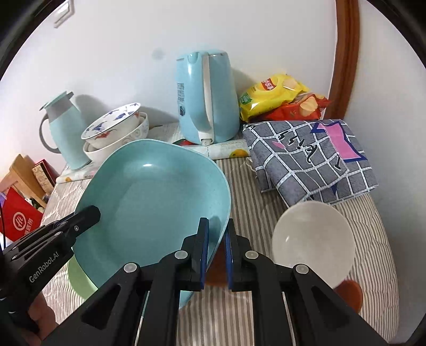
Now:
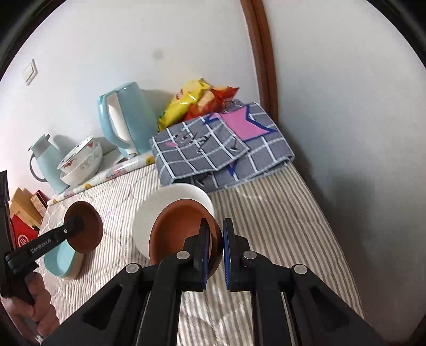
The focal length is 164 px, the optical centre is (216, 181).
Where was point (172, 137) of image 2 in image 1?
[277, 136]
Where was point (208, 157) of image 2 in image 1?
[318, 171]
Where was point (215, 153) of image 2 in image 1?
[323, 167]
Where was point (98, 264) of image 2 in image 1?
hidden
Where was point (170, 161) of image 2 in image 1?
[293, 169]
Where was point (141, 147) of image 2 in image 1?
[220, 134]
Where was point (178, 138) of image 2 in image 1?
[284, 139]
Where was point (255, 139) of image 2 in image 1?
[351, 161]
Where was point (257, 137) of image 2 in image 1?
[353, 160]
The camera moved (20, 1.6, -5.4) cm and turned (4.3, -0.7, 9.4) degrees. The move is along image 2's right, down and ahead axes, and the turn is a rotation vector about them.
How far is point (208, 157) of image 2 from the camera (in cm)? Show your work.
Match in image 1: (318, 171)
Lens distortion: too large to triangulate
Depth: about 31.1 cm
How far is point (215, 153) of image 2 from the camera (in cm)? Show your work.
Match in image 1: (323, 167)
Lens distortion: too large to triangulate
Depth: about 31.5 cm
